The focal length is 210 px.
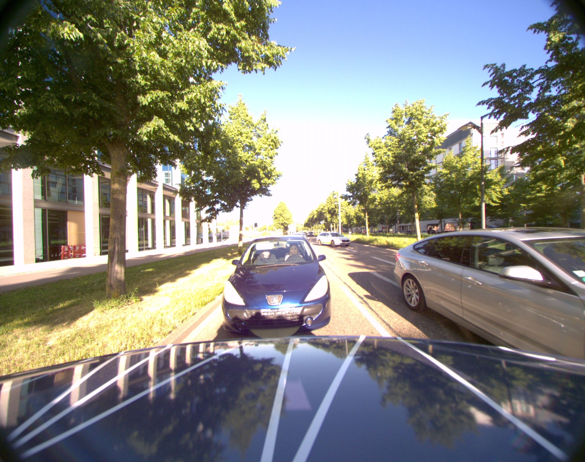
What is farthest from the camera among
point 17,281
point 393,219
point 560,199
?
point 393,219

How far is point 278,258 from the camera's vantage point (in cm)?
590

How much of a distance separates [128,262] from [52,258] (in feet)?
21.8

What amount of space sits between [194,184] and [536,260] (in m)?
14.6

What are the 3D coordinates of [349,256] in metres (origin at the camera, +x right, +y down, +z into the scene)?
(3.52, 1.46, 13.03)

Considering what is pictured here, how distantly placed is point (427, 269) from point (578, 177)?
843 inches

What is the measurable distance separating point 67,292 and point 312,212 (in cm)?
6948

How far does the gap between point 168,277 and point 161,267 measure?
2.25 m

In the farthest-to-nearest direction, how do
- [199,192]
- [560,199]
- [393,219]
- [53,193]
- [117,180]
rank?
[393,219], [560,199], [53,193], [199,192], [117,180]

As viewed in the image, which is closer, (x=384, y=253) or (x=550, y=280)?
(x=550, y=280)

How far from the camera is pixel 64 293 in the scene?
6132 millimetres

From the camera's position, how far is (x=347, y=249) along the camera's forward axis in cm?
1782

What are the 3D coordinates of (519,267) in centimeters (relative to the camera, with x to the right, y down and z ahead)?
(236, 35, 214)

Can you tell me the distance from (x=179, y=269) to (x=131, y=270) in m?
2.42

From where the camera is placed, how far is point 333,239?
797 inches

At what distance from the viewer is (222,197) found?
490 inches

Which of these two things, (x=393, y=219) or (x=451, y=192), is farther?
(x=393, y=219)

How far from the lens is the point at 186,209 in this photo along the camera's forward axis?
103 feet

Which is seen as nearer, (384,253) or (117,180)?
(117,180)

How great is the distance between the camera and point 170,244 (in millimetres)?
29829

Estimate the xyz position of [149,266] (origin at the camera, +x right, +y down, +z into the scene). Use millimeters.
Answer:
(-7570, 1746, 10750)

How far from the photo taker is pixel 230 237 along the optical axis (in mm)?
56097

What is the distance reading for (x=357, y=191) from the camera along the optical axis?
2402 cm
